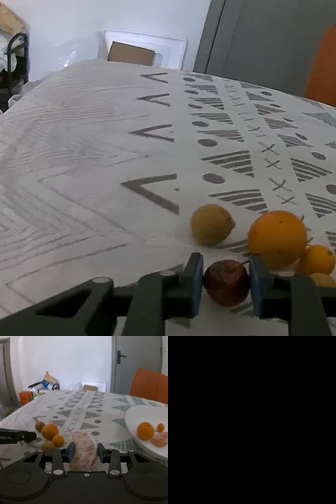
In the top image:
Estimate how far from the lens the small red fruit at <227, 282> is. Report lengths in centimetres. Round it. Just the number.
13
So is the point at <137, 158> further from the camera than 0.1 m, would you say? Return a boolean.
true
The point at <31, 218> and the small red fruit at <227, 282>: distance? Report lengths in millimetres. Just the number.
134
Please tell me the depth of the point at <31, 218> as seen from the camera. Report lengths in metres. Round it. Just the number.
0.19
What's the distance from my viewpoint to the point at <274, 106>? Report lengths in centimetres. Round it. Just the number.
41
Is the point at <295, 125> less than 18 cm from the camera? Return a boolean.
false
